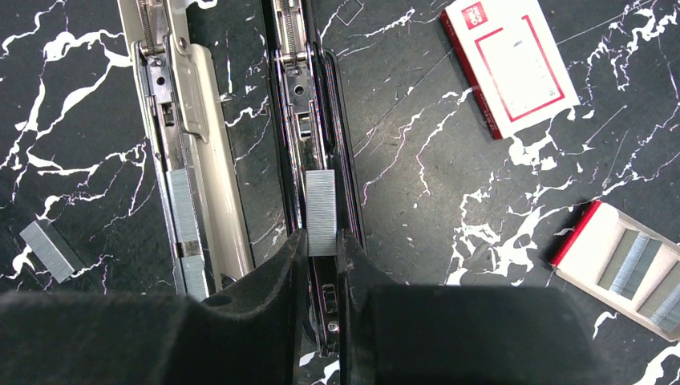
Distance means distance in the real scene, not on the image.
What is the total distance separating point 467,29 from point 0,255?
0.28 meters

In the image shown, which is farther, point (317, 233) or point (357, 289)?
point (317, 233)

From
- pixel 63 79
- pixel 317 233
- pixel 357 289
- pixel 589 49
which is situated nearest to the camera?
pixel 357 289

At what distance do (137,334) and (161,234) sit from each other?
18.1cm

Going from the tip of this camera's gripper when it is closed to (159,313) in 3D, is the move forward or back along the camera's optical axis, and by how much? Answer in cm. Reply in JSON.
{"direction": "back", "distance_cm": 11.7}

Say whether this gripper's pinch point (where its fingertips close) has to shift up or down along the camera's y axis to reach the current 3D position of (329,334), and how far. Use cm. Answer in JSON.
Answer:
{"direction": "down", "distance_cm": 4.5}

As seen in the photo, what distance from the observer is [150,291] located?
7.71 inches

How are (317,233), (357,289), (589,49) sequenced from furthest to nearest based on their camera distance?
(589,49) > (317,233) > (357,289)

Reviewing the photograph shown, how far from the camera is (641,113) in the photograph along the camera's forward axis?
169 mm

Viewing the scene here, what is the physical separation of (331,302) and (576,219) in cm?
13.1

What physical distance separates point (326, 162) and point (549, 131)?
0.11m

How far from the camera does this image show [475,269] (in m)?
0.18

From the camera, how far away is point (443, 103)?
176mm

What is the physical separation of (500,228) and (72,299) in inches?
7.16

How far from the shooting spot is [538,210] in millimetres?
177

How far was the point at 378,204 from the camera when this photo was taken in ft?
0.60

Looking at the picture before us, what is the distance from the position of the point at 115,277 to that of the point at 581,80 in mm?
270

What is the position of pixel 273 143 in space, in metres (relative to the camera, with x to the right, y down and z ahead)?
(-0.035, -0.028, 0.184)

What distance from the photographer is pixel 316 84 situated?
15.1cm

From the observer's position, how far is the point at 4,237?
200 millimetres

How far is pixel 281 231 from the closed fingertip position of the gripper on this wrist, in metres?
0.04

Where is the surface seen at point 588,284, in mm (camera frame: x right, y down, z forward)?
(125, 44, 174)

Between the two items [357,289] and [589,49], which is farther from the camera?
[589,49]

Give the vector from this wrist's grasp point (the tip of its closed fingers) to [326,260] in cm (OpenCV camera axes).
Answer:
(0.2, 1.1, 0.5)

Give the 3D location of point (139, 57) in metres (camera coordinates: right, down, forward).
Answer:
(-0.091, -0.063, 0.156)

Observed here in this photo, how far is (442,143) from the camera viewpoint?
17.8 cm

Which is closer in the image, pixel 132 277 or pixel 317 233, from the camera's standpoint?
pixel 317 233
